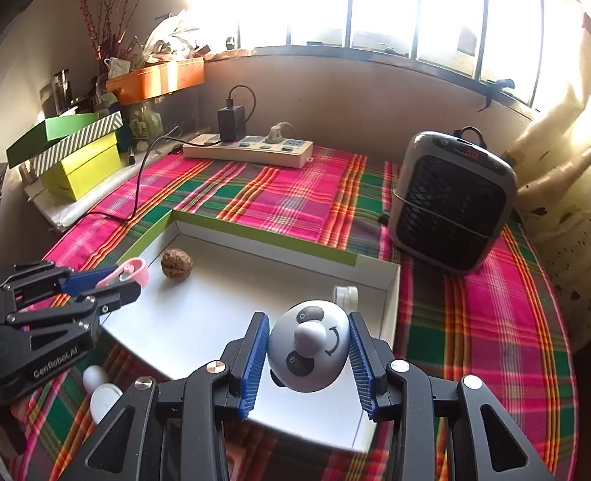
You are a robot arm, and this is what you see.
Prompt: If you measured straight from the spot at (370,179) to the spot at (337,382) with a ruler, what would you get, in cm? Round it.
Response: Roughly 32 cm in a straight line.

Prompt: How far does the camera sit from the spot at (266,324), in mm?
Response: The camera is 113 mm from the spot at (266,324).

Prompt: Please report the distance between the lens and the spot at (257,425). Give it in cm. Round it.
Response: Looks like 13 cm.

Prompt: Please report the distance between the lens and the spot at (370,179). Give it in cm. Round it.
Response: Its depth is about 38 cm.

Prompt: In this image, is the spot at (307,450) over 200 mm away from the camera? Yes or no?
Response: No.

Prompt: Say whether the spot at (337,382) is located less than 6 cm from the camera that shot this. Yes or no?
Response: No.

